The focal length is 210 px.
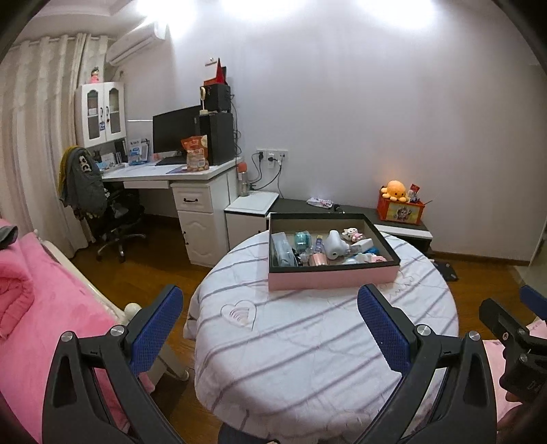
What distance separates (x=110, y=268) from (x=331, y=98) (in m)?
2.257

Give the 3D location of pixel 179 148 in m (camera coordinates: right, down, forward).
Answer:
(-0.736, -0.632, 1.558)

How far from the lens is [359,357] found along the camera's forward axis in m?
0.255

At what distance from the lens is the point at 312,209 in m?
1.477

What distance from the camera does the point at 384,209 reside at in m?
1.309

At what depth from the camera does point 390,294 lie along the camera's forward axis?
1.202 feet

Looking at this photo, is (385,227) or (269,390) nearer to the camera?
(269,390)

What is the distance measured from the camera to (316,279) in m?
0.389

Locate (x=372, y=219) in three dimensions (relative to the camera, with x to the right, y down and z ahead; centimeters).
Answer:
(72.6, -4.1, 135.3)

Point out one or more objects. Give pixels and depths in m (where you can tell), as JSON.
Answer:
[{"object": "pink bed", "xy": [41, 307]}, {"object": "white bottle", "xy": [333, 244], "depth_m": 0.463}, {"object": "office chair", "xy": [103, 212], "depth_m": 1.260}, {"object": "small pink-white toy", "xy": [353, 235], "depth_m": 0.534}, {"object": "striped white cloth", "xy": [308, 342], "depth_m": 0.292}, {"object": "pink can", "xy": [318, 260], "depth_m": 0.416}]

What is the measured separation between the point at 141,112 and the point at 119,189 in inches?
34.62

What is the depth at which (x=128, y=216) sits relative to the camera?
163.0cm

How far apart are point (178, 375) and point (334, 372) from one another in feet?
2.623

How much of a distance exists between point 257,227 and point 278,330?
1140mm

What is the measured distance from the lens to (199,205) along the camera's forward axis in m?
1.300

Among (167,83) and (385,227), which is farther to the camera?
(167,83)

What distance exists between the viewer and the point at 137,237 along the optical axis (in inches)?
75.67

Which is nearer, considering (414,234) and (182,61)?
(414,234)
